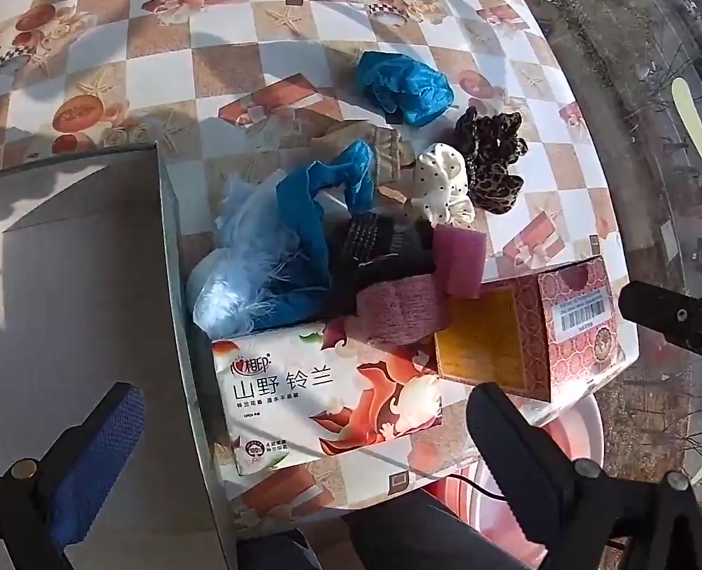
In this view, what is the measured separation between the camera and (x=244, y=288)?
255 mm

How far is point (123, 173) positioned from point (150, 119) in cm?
10.1

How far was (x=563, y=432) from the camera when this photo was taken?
67.3cm

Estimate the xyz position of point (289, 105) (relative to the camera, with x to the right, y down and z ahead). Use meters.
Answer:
(-0.053, -0.165, 0.322)

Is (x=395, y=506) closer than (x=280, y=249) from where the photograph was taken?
No

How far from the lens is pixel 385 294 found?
23.1 centimetres

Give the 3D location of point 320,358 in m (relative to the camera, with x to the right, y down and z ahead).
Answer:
(-0.019, 0.047, 0.242)

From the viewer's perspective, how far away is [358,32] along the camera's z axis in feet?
1.16

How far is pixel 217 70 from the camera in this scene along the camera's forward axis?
303 millimetres

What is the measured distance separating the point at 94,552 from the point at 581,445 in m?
0.82

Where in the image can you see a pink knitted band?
(398, 310)

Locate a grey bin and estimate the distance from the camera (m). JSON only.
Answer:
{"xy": [52, 326], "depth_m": 0.238}

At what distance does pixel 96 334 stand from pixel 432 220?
286 millimetres

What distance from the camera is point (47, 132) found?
24.8 cm

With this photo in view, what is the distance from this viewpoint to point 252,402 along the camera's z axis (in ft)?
0.74

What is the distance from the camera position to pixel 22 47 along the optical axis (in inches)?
9.21

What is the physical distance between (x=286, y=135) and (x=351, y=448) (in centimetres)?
26.1

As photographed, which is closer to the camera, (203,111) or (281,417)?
(281,417)

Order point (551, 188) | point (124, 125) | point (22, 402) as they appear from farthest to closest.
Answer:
1. point (551, 188)
2. point (124, 125)
3. point (22, 402)

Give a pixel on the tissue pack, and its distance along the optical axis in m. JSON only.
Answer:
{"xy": [314, 401], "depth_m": 0.237}
